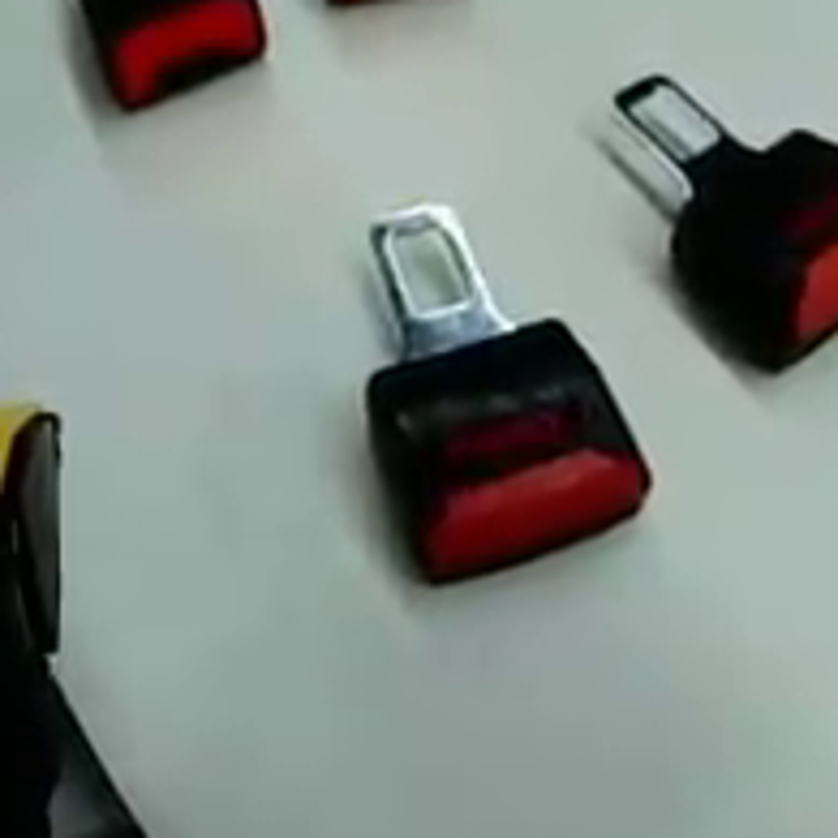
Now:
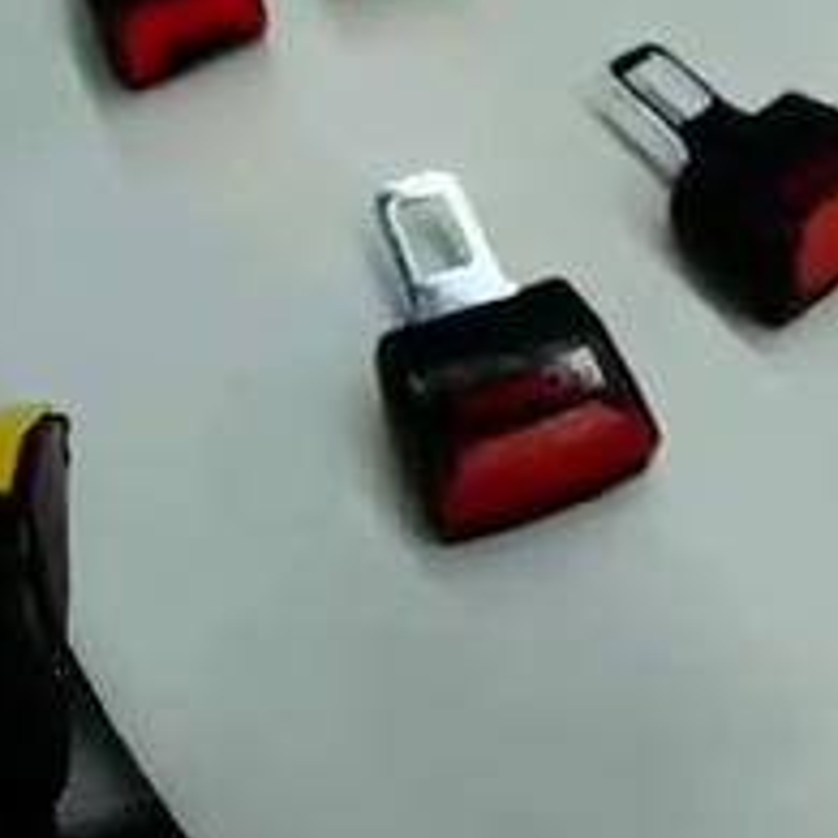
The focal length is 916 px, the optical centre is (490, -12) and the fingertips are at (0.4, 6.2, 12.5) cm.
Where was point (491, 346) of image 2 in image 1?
[484, 387]
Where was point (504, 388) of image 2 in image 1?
[495, 431]
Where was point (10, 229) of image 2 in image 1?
[4, 249]
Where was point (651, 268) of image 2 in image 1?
[650, 306]
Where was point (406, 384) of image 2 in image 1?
[395, 423]
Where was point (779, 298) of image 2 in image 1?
[779, 345]
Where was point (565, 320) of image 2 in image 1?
[560, 362]
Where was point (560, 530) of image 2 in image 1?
[549, 572]
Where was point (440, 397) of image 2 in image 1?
[430, 437]
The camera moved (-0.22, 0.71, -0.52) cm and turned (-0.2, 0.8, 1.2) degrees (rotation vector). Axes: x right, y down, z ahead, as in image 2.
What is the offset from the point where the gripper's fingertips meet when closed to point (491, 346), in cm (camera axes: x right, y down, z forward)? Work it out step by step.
Match in image 1: (484, 387)
Lens distortion: too large to triangulate
Depth ~ 18.8 cm
Right of the camera ~ 0.0 cm
Down from the camera ~ 7.8 cm
From the fingertips = (right, down, depth) - fingertips = (0.0, 7.8, 18.8) - (0.4, 6.2, 12.5) = (-0.4, 1.6, 6.3) cm
Between the fingers? no
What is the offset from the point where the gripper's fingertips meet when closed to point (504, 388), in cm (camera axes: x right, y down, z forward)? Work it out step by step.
Match in image 1: (495, 431)
Lens distortion: too large to triangulate
Depth ~ 18.0 cm
Right of the camera ~ 0.3 cm
Down from the camera ~ 8.4 cm
From the fingertips = (right, down, depth) - fingertips = (0.3, 8.4, 18.0) - (0.4, 6.2, 12.5) = (-0.1, 2.2, 5.5) cm
Between the fingers? no
